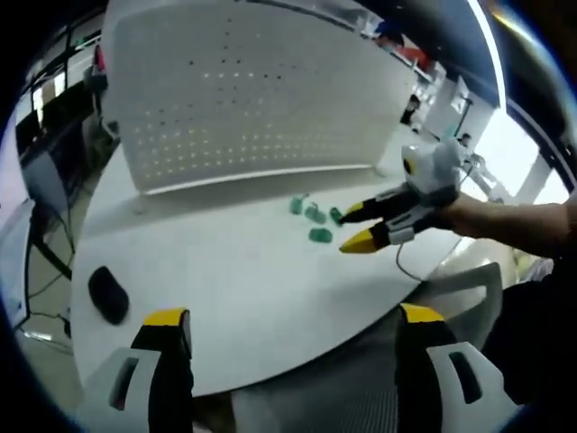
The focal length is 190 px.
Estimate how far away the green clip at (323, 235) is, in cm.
37.2
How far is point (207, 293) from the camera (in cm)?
24.5
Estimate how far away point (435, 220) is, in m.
0.192
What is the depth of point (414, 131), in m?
1.599
